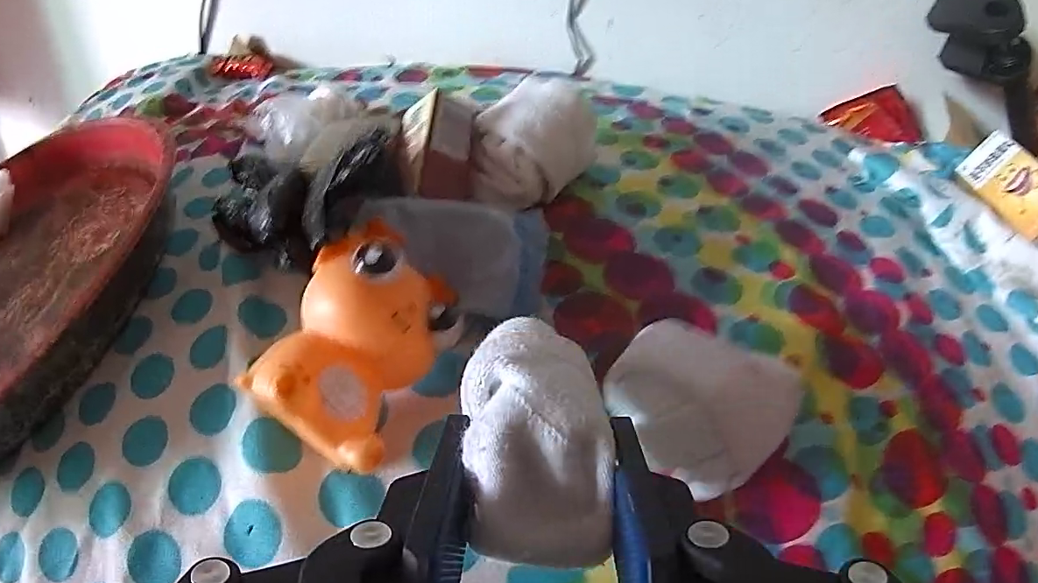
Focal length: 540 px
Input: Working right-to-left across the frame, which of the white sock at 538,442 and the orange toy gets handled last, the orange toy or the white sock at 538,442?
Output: the orange toy
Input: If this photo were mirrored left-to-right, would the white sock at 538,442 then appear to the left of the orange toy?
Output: yes
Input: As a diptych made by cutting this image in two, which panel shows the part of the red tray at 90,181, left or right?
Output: left
